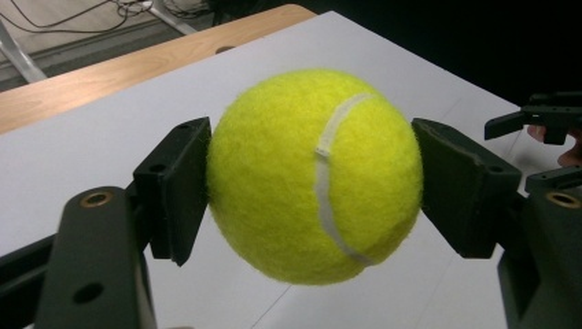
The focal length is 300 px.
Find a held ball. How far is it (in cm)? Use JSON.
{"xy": [313, 173], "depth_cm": 7.6}
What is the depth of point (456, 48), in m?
0.760
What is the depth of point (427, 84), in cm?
47.4
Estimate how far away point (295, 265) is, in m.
0.086
